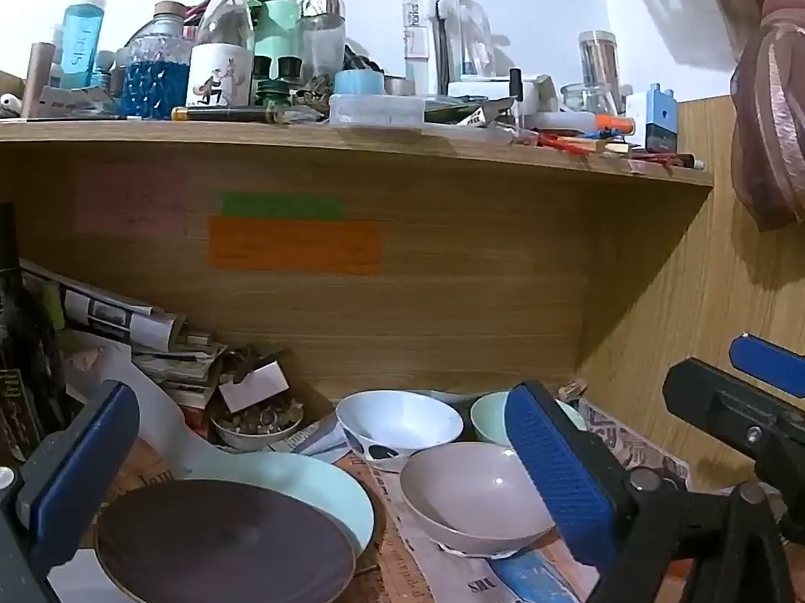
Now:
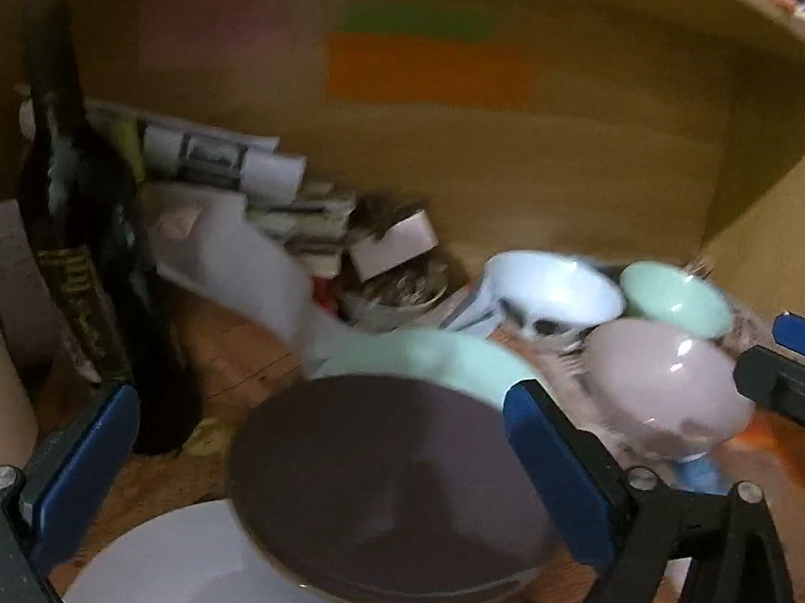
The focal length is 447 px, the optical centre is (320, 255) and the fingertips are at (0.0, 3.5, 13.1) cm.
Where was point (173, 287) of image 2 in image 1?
[77, 403]
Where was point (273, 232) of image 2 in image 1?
[151, 372]
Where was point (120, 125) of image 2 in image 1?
[48, 287]
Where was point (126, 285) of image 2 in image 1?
[46, 402]
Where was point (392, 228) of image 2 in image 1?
[253, 373]
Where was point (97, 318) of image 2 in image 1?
[24, 416]
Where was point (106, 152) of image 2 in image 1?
[34, 308]
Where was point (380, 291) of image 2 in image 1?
[246, 421]
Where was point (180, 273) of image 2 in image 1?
[82, 395]
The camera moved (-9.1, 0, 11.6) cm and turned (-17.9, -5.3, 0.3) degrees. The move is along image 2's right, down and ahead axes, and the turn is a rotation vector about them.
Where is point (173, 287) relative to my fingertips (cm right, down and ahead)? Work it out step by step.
Same point in image 1: (77, 403)
Lens distortion: too large to triangulate
Depth by eye ≈ 28.3 cm
Right of the camera ≈ -9.7 cm
Down from the camera ≈ 2.1 cm
From the fingertips = (right, down, depth) − fingertips = (-9.7, 2.1, 28.3) − (0.0, 3.5, 13.1) = (-9.7, -1.4, 15.2) cm
Would closing now pinch that exact spot? no
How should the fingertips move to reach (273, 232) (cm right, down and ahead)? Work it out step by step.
Same point in image 1: (151, 372)
Lens distortion: too large to triangulate
Depth by eye ≈ 31.6 cm
Right of the camera = (x − centre x) × depth ÷ focal length = (273 − 320) × 31.6 ÷ 447 = -3.3 cm
Down from the camera = (y − centre y) × depth ÷ focal length = (232 − 255) × 31.6 ÷ 447 = -1.6 cm
From the fingertips = (right, down, depth) − fingertips = (-3.3, -1.6, 31.6) − (0.0, 3.5, 13.1) = (-3.3, -5.1, 18.5) cm
Would closing now pinch that exact spot? no
